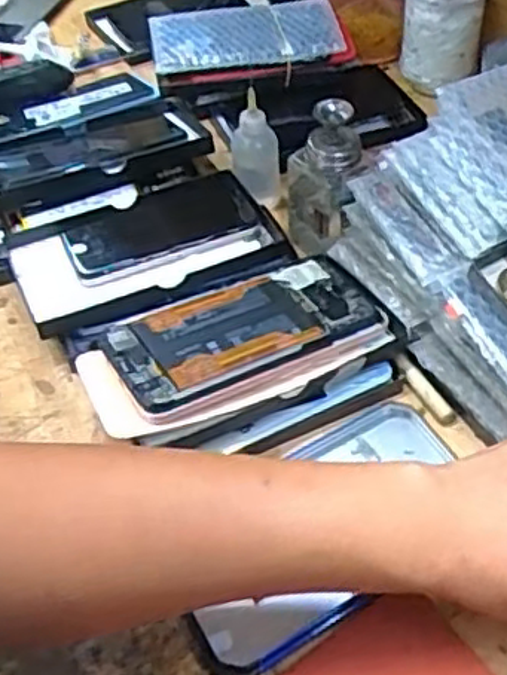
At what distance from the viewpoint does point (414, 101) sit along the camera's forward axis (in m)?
0.781

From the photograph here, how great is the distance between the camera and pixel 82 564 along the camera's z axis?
351 millimetres

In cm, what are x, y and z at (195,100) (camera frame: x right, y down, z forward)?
(-5.2, -21.4, 74.0)

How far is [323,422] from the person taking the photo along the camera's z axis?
530 mm

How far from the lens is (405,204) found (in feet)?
1.710

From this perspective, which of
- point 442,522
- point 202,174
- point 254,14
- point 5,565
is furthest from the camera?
point 254,14

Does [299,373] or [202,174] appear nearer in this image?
[299,373]

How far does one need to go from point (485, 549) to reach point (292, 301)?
0.225 metres

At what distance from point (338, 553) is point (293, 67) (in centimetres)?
49.7

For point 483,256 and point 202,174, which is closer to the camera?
point 483,256

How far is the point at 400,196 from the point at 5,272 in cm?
28.7

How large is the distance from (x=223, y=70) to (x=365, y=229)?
263 millimetres

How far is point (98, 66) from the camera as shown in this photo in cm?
79.0

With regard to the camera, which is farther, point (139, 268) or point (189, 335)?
point (139, 268)

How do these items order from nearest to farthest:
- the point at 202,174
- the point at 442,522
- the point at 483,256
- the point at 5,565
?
the point at 5,565
the point at 442,522
the point at 483,256
the point at 202,174

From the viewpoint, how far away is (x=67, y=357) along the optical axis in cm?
56.9

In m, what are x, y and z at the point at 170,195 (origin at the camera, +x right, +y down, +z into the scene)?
(-0.063, -0.110, 0.643)

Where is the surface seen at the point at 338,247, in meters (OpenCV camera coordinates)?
(0.060, -0.064, 0.583)

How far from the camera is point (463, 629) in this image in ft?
1.452

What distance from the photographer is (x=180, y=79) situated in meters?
0.729

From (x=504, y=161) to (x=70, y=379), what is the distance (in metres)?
0.308

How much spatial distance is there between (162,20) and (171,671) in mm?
554

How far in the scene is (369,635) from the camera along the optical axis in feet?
1.442
